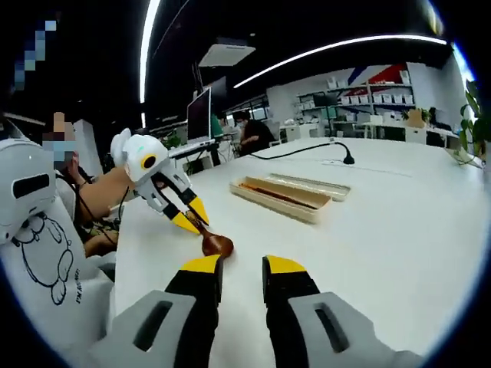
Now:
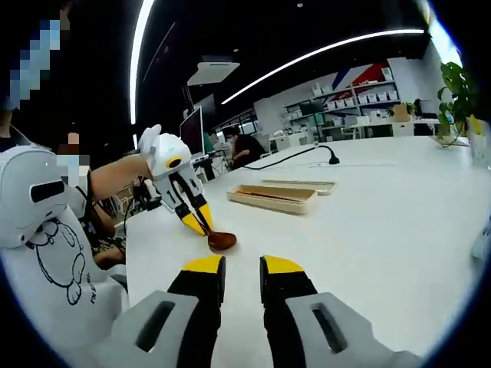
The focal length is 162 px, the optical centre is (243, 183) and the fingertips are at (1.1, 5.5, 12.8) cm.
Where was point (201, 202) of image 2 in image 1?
[191, 196]
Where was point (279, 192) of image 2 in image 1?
[289, 192]
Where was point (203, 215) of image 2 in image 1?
[197, 211]
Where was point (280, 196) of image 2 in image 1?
[290, 197]
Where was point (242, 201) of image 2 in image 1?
[247, 196]
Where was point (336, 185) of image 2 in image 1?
[351, 190]
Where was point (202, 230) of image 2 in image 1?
[196, 229]
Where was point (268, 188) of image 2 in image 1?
[276, 186]
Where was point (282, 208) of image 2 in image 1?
[292, 213]
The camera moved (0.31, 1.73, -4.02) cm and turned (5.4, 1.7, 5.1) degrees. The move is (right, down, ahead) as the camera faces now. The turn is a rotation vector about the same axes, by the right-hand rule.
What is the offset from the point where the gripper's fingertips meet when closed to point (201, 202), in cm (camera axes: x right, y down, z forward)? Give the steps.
Same point in image 1: (191, 196)
Lens distortion: small
Without the rotation = (191, 196) rotated by (-5.4, -1.7, -5.1) degrees = (187, 217)
Disparity in y = 217 - 202 = 15 px
Pixels from centre = 217 - 183 = 34 px
Depth = (focal length * move down - pixels from centre * move ahead) / disparity = (162 * 1.73 - 34 * (-4.02)) / 15 = (280.26 - (-136.68)) / 15 = 416.94 / 15 = 27.8 cm
Right of the camera: about -7.5 cm
Down from the camera: about 3.4 cm
From the fingertips = (right, down, depth) - fingertips = (-7.5, 3.4, 27.8) - (1.1, 5.5, 12.8) = (-8.6, -2.1, 15.0) cm
Would the fingertips close on that exact spot? no
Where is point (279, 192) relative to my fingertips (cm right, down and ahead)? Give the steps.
Same point in image 1: (289, 192)
Lens distortion: too large to triangulate
Depth by eye: about 32.8 cm
Right of the camera = (x - centre x) * depth / focal length = (279 - 243) * 32.8 / 162 = 7.3 cm
Down from the camera = (y - centre y) * depth / focal length = (192 - 183) * 32.8 / 162 = 1.8 cm
From the fingertips = (right, down, depth) - fingertips = (7.3, 1.8, 32.8) - (1.1, 5.5, 12.8) = (6.2, -3.7, 20.0) cm
Would the fingertips close on that exact spot? no
